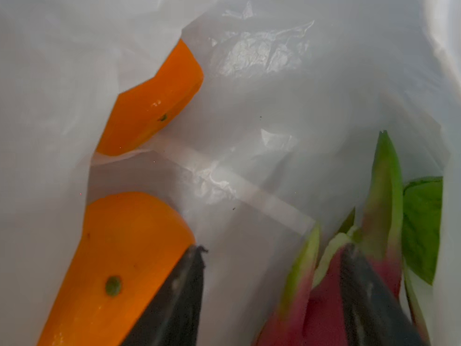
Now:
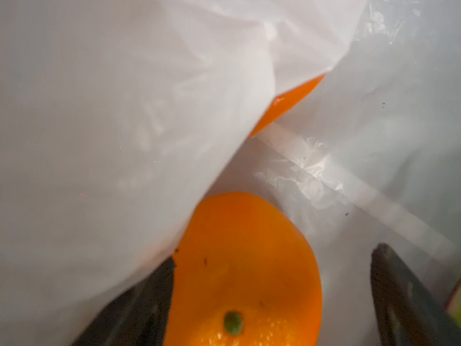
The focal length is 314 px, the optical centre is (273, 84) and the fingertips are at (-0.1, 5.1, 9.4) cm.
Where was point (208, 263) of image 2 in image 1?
[91, 237]
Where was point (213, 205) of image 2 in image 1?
[104, 199]
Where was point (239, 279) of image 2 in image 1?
[118, 249]
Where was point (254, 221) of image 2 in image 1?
[137, 206]
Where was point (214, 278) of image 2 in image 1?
[97, 250]
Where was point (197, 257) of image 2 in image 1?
[84, 235]
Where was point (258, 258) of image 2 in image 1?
[135, 232]
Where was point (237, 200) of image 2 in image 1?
[128, 195]
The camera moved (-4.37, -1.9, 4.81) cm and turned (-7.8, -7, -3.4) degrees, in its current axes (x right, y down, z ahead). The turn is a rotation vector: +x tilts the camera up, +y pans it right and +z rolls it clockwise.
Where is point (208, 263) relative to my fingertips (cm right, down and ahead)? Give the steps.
In image 1: (91, 237)
Lens distortion: small
With the camera's turn undone = (91, 237) rotated by (7.8, 7, 3.4) degrees = (140, 171)
Parallax in y = 171 - 263 = -92 px
Pixels from centre = 171 - 84 = 87 px
Depth = (focal length * move down - pixels from centre * move ahead) / parallax = (314 * (-1.9) - 87 * 4.81) / (-92) = (-596.6 - 418.47) / (-92) = -1015.07 / (-92) = 11.0 cm
Right of the camera ~ -2.3 cm
Down from the camera ~ 5.8 cm
Offset = (right, down, depth) - fingertips = (-2.3, 5.8, 11.0) - (-0.1, 5.1, 9.4) = (-2.2, 0.7, 1.6) cm
Would the fingertips close on that exact spot? maybe
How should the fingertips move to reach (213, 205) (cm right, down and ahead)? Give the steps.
In image 1: (104, 199)
Lens distortion: small
With the camera's turn undone = (104, 199) rotated by (7.8, 7, 3.4) degrees = (151, 140)
Parallax in y = 140 - 205 = -65 px
Pixels from centre = 140 - 84 = 56 px
Depth = (focal length * move down - pixels from centre * move ahead) / parallax = (314 * (-1.9) - 56 * 4.81) / (-65) = (-596.6 - 269.36) / (-65) = -865.96 / (-65) = 13.3 cm
Right of the camera ~ -2.6 cm
Down from the camera ~ 4.8 cm
Offset = (right, down, depth) - fingertips = (-2.6, 4.8, 13.3) - (-0.1, 5.1, 9.4) = (-2.5, -0.3, 3.9) cm
Would the fingertips close on that exact spot? no
